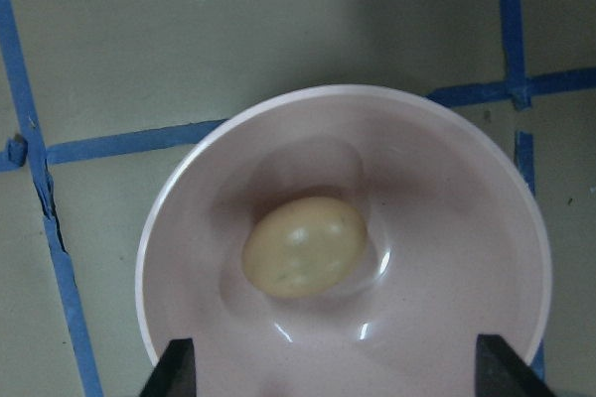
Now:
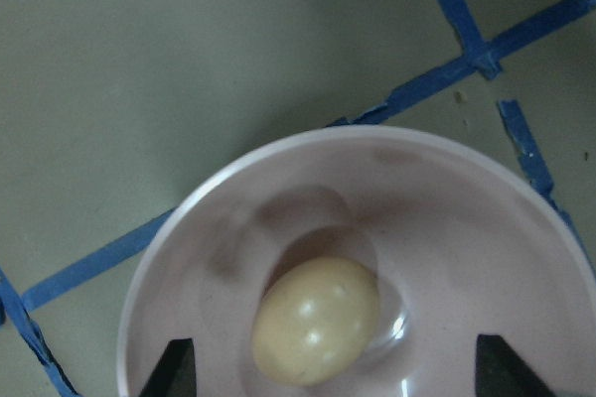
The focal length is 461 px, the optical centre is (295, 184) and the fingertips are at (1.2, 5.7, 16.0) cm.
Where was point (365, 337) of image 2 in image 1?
[339, 275]
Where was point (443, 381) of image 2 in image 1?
[397, 334]
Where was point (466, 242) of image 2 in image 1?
[452, 232]
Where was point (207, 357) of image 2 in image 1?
[201, 252]
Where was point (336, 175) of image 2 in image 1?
[366, 139]
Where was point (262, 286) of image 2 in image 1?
[267, 207]
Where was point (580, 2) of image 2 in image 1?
out of view
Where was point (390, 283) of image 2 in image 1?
[373, 245]
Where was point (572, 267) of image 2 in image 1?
[537, 270]
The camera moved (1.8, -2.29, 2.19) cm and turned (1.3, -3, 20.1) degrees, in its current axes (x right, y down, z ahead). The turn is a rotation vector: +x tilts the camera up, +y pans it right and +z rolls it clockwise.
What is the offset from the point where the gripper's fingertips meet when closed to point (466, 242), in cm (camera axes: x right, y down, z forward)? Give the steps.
In image 1: (452, 232)
Lens distortion: small
Without the rotation = (452, 232) rotated by (-1.3, 3, -20.1) degrees = (488, 181)
Disparity in y = 181 − 242 = -61 px
Pixels from centre = 181 − 184 = -3 px
Depth = (focal length × move down − pixels from centre × move ahead) ÷ disparity = (461 × (-2.29) − (-3) × 2.19) ÷ (-61) = (-1055.69 − (-6.57)) ÷ (-61) = -1049.12 ÷ (-61) = 17.2 cm
Right of the camera = (x − centre x) × depth ÷ focal length = (466 − 295) × 17.2 ÷ 461 = 6.4 cm
Down from the camera = (y − centre y) × depth ÷ focal length = (242 − 184) × 17.2 ÷ 461 = 2.2 cm
Offset = (right, down, depth) − fingertips = (6.4, 2.2, 17.2) − (1.2, 5.7, 16.0) = (5.2, -3.5, 1.2) cm
Between the fingers? no
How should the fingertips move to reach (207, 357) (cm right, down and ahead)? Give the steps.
In image 1: (201, 252)
Lens distortion: small
Without the rotation = (201, 252) rotated by (-1.3, 3, -20.1) degrees = (256, 286)
Disparity in y = 286 − 357 = -71 px
Pixels from centre = 286 − 184 = 102 px
Depth = (focal length × move down − pixels from centre × move ahead) ÷ disparity = (461 × (-2.29) − 102 × 2.19) ÷ (-71) = (-1055.69 − 223.38) ÷ (-71) = -1279.07 ÷ (-71) = 18.0 cm
Right of the camera = (x − centre x) × depth ÷ focal length = (207 − 295) × 18.0 ÷ 461 = -3.4 cm
Down from the camera = (y − centre y) × depth ÷ focal length = (357 − 184) × 18.0 ÷ 461 = 6.8 cm
Offset = (right, down, depth) − fingertips = (-3.4, 6.8, 18.0) − (1.2, 5.7, 16.0) = (-4.6, 1.1, 2.0) cm
Between the fingers? no
